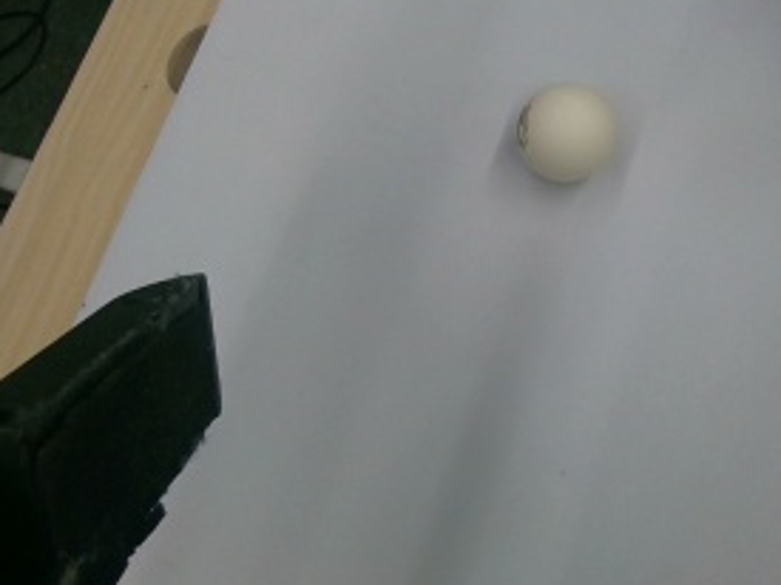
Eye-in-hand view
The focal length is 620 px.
In reality, the white ball is 38 mm wide.
The estimated distance from the wooden strip @ [38, 268] to the white ball @ [566, 126] is 303 mm.
Between the wooden strip and the white ball, the one lying at greater depth is the wooden strip.
